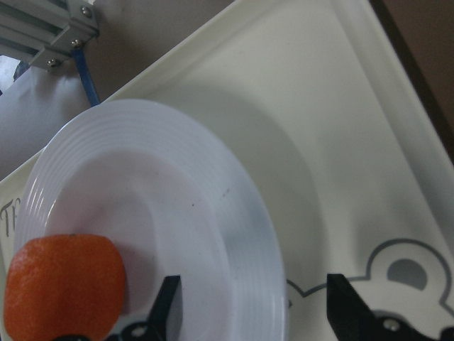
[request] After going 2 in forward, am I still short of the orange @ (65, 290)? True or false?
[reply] false
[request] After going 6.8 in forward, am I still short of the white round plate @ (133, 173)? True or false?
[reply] false
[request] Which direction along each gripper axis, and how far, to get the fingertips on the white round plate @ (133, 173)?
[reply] Measured from the fingertips in the gripper's frame, the white round plate @ (133, 173) lies 7.8 cm left, 4.8 cm up and 7.3 cm forward.
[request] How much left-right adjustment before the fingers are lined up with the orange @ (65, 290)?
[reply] 10.9 cm left to line up with the orange @ (65, 290).
